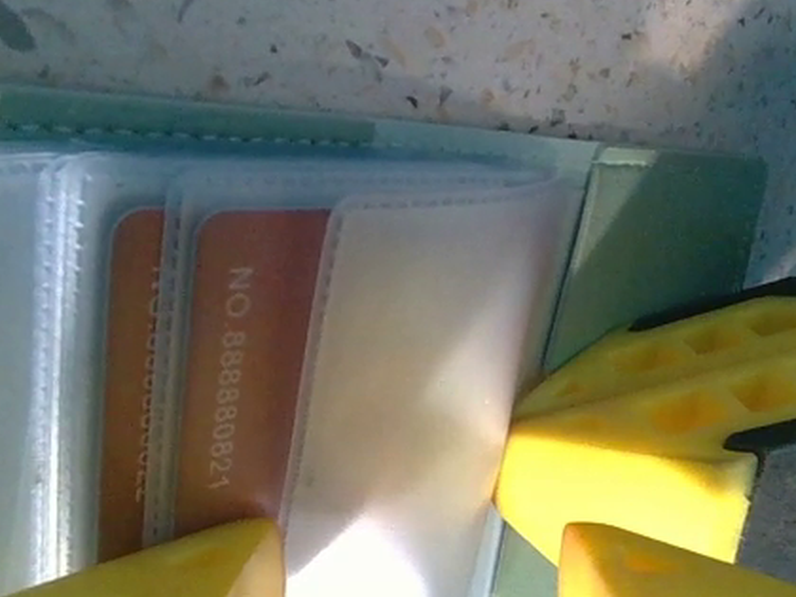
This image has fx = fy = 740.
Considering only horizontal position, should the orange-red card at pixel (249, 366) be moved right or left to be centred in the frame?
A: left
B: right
B
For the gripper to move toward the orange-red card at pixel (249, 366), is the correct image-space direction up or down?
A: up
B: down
A
